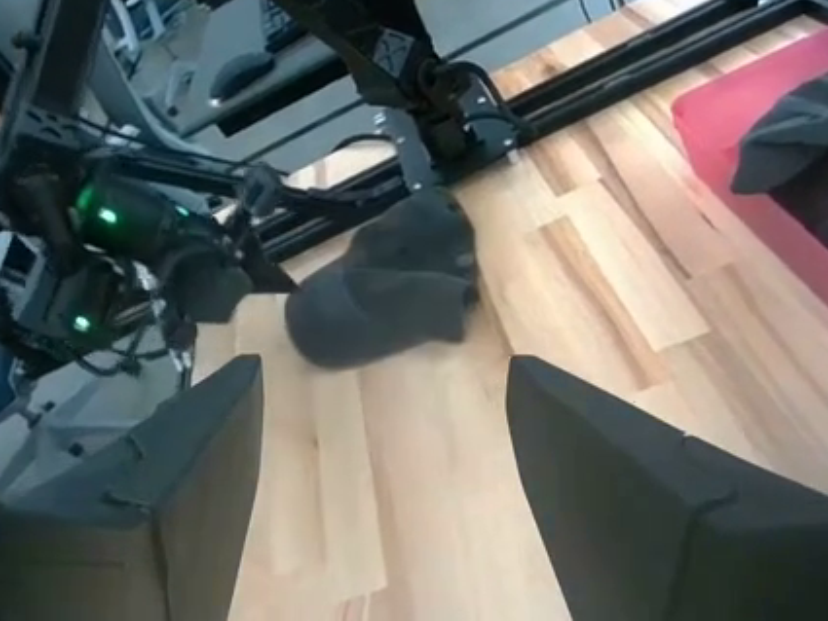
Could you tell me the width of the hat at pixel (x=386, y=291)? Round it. ~19 cm
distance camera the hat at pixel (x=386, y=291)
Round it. ~58 cm
